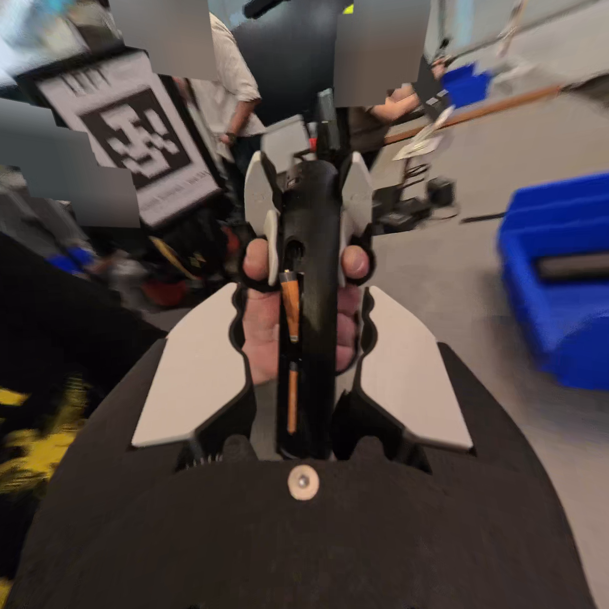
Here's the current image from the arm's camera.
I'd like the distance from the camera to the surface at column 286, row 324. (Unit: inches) 6.0
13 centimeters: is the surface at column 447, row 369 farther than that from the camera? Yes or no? no
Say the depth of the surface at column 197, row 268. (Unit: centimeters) 158.6
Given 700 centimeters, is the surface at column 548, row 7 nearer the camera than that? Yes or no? yes
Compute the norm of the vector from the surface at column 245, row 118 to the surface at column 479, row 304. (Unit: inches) 74.6
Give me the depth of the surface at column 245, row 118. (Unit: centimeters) 165.3
